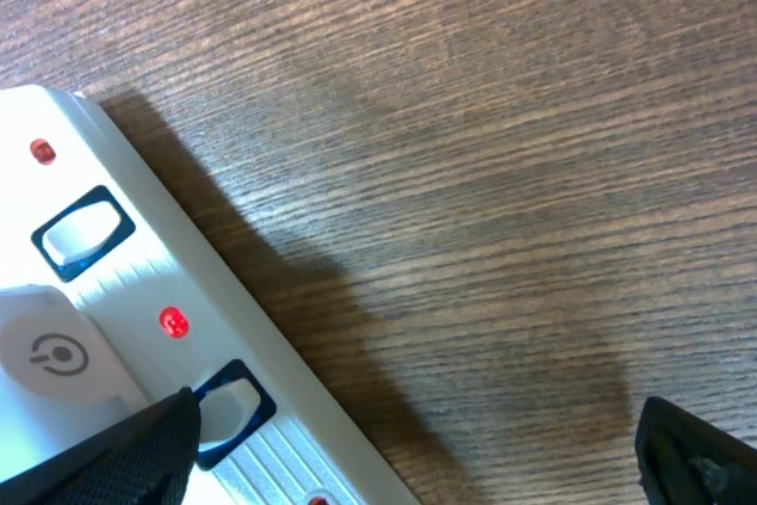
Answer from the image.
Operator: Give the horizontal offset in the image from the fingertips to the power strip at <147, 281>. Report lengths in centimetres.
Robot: left by 6.1
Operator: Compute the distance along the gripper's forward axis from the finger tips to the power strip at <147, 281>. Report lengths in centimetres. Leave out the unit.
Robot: 1.8
